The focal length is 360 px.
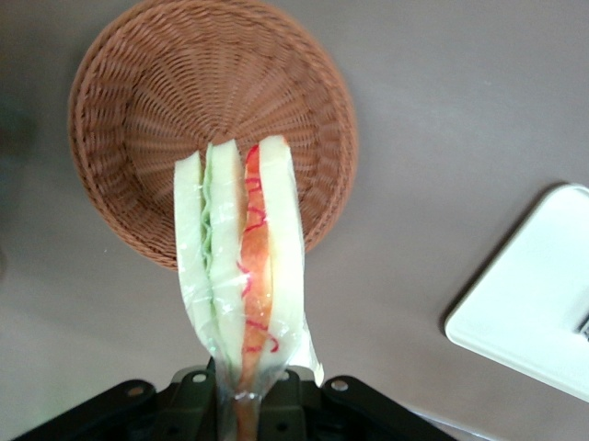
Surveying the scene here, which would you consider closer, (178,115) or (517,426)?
(178,115)

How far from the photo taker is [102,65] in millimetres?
337

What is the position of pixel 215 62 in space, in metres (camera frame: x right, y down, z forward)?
(-0.085, -0.170, 0.371)

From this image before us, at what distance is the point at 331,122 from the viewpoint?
36.5cm

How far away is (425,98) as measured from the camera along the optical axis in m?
0.401

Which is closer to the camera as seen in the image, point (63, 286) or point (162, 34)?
point (162, 34)

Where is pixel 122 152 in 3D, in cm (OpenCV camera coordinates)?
(-19.8, -8.2, 40.4)

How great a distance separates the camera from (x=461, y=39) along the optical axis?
378mm

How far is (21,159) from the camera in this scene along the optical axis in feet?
1.380

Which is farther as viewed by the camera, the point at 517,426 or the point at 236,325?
the point at 517,426

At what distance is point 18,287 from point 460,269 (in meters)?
0.606

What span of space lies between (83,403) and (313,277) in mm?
398

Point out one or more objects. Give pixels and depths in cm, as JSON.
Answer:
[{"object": "empty basket", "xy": [138, 118], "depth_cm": 39.1}, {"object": "sandwich", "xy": [242, 267], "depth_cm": 12.2}]

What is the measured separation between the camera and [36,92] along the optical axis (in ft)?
1.288

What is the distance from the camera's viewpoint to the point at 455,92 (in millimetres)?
399

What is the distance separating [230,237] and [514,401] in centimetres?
65.8

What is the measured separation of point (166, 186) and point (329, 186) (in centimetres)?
19.2

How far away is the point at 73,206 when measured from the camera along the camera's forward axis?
0.444 metres
